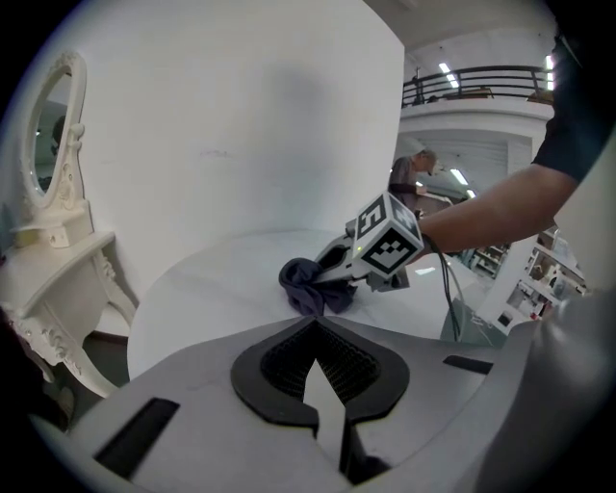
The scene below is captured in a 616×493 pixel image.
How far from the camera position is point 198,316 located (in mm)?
180

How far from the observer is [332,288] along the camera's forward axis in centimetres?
25.2

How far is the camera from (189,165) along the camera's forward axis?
36.0cm

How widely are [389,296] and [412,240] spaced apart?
0.724 feet

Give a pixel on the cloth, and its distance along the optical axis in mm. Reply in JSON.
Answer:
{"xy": [308, 286], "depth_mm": 256}

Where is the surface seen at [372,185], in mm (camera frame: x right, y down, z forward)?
(307, -300, 676)

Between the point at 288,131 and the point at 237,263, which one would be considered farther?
the point at 288,131

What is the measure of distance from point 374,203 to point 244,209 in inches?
18.21

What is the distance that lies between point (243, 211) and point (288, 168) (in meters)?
0.228

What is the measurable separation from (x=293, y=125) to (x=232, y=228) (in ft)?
1.436

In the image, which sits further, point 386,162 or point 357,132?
point 386,162

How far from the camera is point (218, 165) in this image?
1.314ft

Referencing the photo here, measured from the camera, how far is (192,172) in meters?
0.374

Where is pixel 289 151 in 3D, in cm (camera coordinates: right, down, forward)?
(-8.2, -33.6, 47.2)

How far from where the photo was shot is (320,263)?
0.928ft

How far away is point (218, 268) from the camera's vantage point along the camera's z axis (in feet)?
0.974

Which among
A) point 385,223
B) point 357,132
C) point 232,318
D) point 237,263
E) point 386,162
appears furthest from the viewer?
point 386,162

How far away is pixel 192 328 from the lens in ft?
0.520
